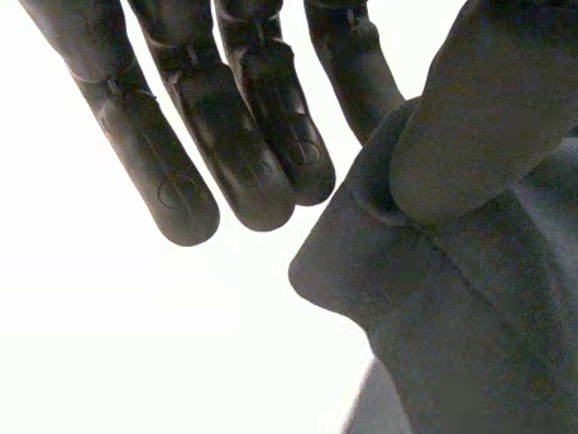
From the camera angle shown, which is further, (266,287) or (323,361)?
(266,287)

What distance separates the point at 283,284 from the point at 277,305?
1.36 inches

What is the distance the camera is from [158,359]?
2.386ft

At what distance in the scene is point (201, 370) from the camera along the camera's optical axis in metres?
0.740

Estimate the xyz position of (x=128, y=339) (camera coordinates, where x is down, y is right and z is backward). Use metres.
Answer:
(0.176, -0.228, -0.716)

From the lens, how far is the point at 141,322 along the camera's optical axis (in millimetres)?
719

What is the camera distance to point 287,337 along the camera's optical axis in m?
0.707

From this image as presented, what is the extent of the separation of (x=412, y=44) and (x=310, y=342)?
1.623 ft

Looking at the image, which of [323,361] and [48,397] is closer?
[323,361]

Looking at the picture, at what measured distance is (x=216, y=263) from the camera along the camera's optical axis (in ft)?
2.426

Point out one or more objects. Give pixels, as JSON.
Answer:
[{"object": "garment", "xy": [547, 347]}]

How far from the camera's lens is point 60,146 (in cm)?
68.1

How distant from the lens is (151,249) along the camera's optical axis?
716 mm

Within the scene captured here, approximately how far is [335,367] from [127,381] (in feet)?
1.114

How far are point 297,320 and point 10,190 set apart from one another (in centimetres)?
42.9

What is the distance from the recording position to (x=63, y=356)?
69.7 centimetres

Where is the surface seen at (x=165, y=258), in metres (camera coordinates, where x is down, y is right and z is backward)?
(0.060, -0.177, -0.721)
